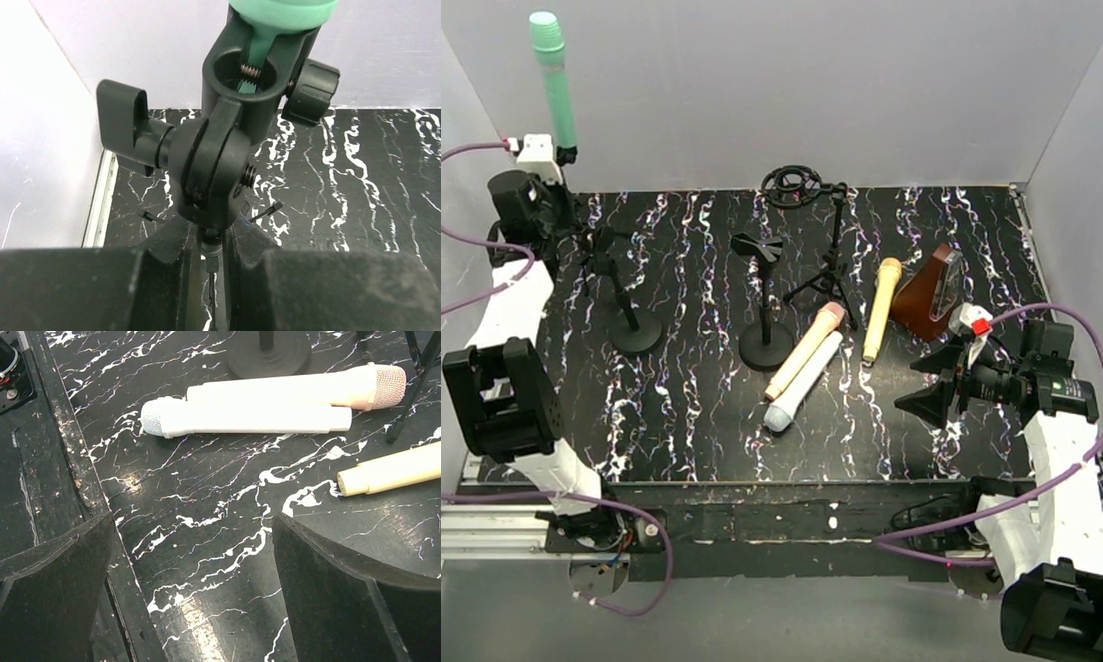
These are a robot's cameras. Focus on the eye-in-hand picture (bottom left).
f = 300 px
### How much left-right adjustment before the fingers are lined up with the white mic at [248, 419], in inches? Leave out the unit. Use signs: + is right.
2.4

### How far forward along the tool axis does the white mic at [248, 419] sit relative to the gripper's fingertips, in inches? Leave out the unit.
7.4

